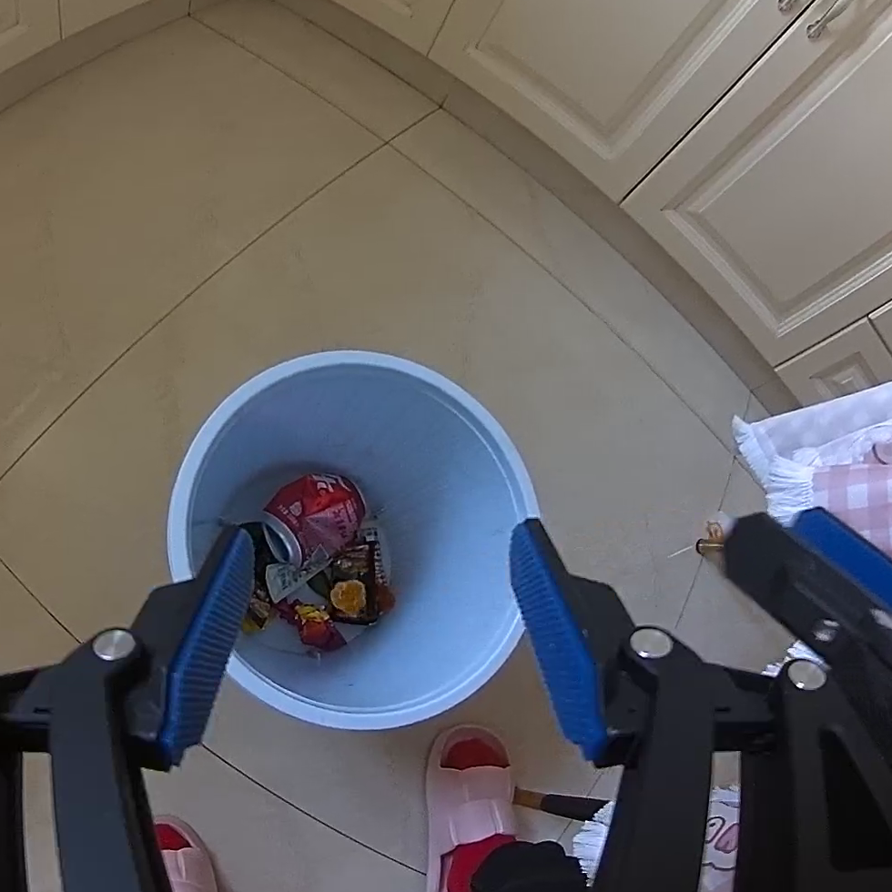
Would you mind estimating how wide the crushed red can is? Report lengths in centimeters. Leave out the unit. 10.2
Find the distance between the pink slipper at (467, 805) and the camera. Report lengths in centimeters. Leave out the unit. 46.0
